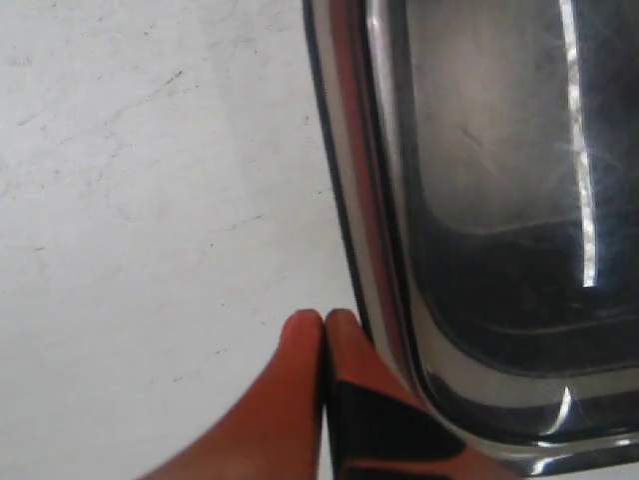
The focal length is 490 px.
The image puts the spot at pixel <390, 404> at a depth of 77 millimetres.
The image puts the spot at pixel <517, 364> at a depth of 189 millimetres.
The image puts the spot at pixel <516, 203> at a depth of 173 millimetres.
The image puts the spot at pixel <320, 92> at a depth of 162 millimetres.
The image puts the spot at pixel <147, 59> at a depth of 157 millimetres.
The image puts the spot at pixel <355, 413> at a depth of 75 millimetres.
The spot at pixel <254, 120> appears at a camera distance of 164 millimetres.
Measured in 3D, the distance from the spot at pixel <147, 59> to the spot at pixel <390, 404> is 130 millimetres.
